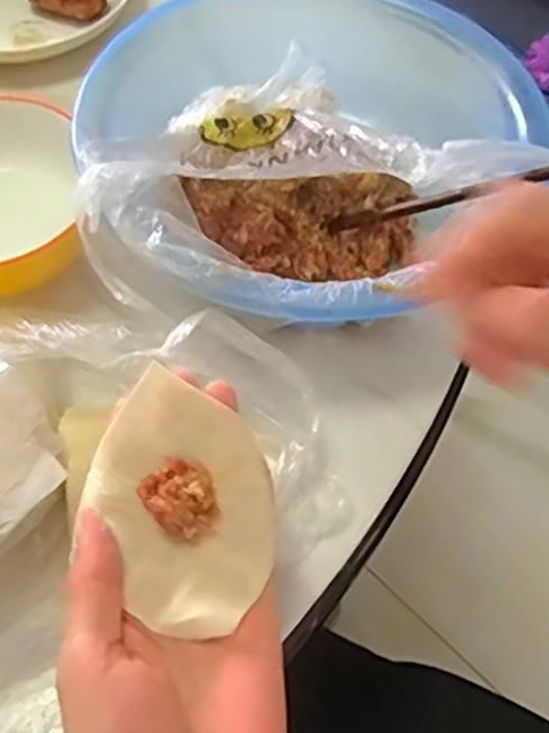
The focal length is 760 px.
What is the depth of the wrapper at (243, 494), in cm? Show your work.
Opposite edges: (157, 362), (157, 634)
Physical span ≈ 10.0 cm
Span in pixels = 634 − 362 = 272 px
Distance from the camera = focal length × physical span ÷ span in pixels = 760 × 10.0 ÷ 272 = 27.9 cm
